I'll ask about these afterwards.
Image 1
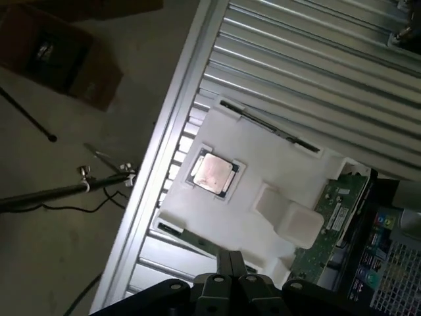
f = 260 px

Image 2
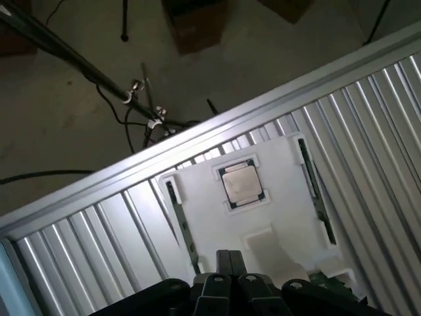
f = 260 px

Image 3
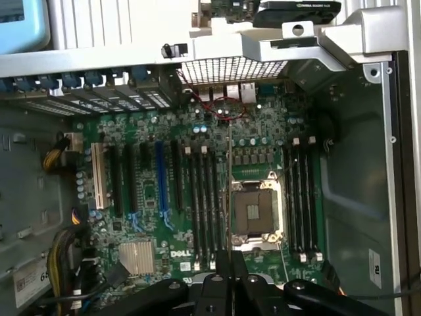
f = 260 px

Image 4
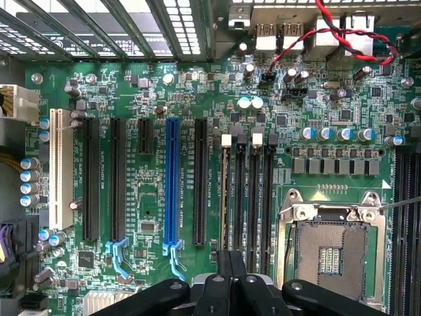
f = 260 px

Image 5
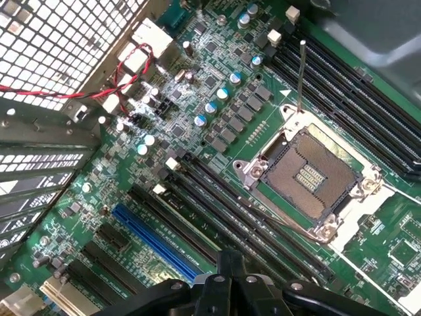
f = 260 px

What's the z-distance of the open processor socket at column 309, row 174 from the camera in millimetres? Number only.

199

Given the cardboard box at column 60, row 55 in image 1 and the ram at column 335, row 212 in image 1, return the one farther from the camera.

cardboard box

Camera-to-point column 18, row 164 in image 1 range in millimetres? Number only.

1215

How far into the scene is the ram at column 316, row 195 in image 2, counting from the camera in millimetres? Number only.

315

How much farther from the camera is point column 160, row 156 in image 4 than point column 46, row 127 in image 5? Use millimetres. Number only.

30

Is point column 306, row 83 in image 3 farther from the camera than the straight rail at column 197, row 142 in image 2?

no

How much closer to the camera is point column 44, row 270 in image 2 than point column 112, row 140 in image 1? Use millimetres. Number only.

869

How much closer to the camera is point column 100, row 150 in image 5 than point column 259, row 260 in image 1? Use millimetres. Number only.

124

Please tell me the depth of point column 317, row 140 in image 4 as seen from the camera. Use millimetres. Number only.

188

